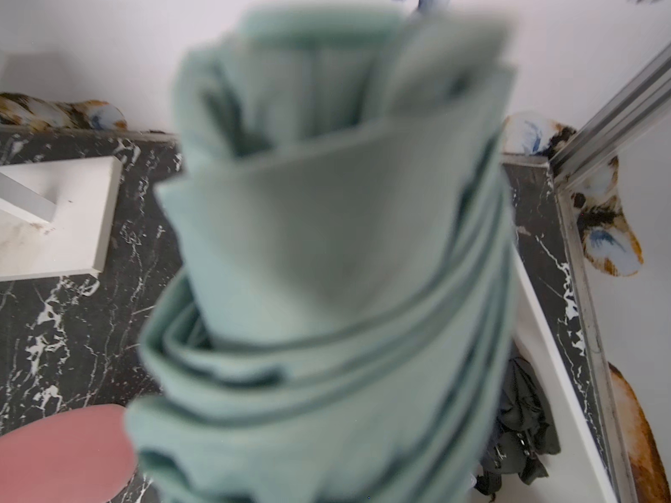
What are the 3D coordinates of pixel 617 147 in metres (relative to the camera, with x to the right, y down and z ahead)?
(0.347, -0.119, 0.357)

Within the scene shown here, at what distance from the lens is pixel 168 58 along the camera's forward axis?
0.332 m

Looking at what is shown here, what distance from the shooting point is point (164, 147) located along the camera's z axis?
40.4 cm

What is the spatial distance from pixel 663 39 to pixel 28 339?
2.407 ft

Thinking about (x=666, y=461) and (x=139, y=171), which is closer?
(x=666, y=461)

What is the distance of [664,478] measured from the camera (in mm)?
285

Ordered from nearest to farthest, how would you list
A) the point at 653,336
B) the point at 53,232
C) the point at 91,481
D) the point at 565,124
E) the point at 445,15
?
1. the point at 91,481
2. the point at 445,15
3. the point at 653,336
4. the point at 53,232
5. the point at 565,124

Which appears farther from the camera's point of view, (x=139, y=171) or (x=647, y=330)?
(x=139, y=171)

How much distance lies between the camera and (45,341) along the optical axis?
0.316 m

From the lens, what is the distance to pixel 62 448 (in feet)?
0.697

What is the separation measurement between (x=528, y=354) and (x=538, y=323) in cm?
2.4

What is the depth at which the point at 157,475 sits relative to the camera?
0.070 meters

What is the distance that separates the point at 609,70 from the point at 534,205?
0.147 meters

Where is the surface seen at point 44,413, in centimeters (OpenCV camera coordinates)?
(-30.6, 15.9, 29.1)

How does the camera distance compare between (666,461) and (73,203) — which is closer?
(666,461)

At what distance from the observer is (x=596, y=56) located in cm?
30.6

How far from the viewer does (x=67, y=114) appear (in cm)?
41.9

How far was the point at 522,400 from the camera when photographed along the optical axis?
17.8 cm

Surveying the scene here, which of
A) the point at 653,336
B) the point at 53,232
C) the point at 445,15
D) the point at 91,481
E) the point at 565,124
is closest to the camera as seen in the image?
the point at 91,481

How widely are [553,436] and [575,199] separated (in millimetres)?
353

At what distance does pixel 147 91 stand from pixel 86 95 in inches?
3.74

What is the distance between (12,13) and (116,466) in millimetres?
446

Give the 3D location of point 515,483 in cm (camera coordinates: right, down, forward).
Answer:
(13.7, 16.4, 21.6)
